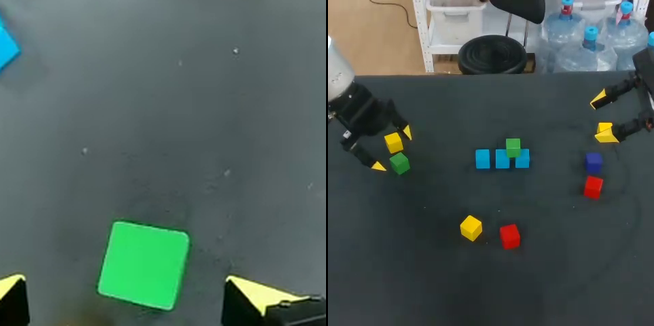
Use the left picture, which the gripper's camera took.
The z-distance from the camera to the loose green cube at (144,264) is 10.7 centimeters.
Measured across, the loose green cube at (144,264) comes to 3.1 centimeters.
